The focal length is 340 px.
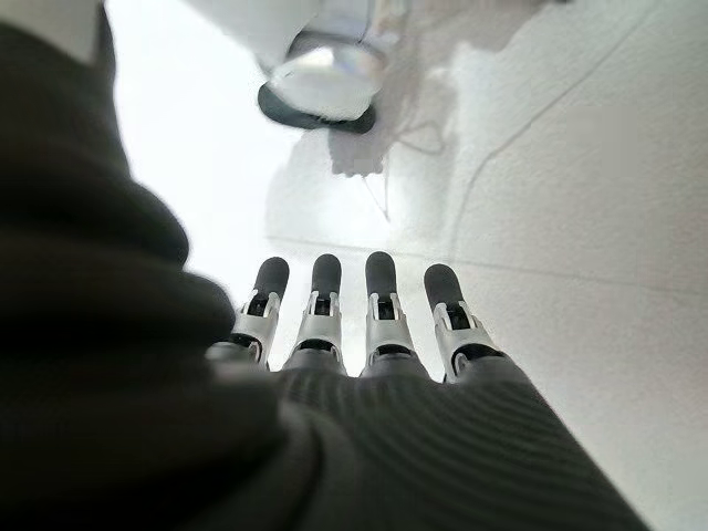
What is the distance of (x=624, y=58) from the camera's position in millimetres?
491

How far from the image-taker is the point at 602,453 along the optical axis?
0.596 meters

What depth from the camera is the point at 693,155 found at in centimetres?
50.5

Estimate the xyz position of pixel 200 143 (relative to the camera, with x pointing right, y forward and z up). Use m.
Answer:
(-0.209, 0.559, 0.163)

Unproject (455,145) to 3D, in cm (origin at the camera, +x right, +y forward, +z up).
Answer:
(18.8, 52.9, 15.1)

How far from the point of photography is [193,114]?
0.553 metres

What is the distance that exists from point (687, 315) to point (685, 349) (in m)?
0.055

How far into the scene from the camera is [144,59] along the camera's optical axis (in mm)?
548

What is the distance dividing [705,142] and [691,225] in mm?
118

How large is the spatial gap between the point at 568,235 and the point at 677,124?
8.02 inches

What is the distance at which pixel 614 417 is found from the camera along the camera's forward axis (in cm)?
58.4

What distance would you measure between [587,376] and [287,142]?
0.615m

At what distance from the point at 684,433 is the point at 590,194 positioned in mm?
434

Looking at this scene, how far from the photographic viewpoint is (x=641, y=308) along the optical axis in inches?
21.64

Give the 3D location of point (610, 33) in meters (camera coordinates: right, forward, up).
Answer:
(0.383, 0.488, 0.290)

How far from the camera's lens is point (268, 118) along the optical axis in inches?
21.21

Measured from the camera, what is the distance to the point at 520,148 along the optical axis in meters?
0.522

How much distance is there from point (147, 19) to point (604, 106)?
0.683m
